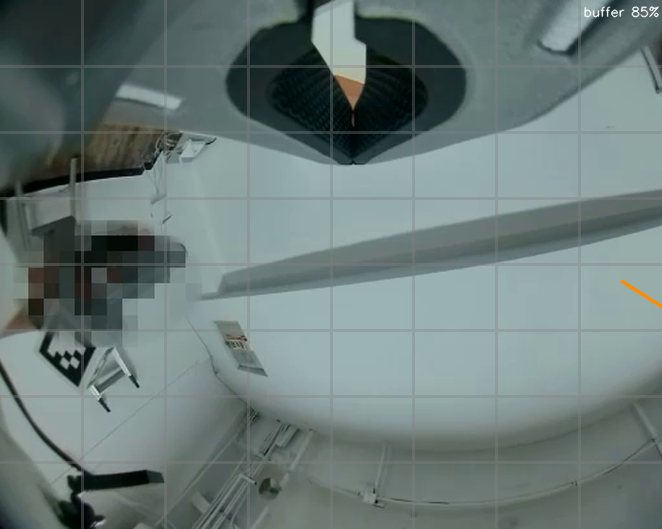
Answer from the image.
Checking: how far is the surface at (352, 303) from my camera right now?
88.6 cm
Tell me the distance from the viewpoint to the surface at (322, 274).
109.7 cm
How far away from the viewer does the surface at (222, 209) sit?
128.3 cm
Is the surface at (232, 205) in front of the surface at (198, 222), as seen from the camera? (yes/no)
yes
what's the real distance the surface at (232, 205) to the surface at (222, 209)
12.3 cm
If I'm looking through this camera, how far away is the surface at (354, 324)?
92.1 cm
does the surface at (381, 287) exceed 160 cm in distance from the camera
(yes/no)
no
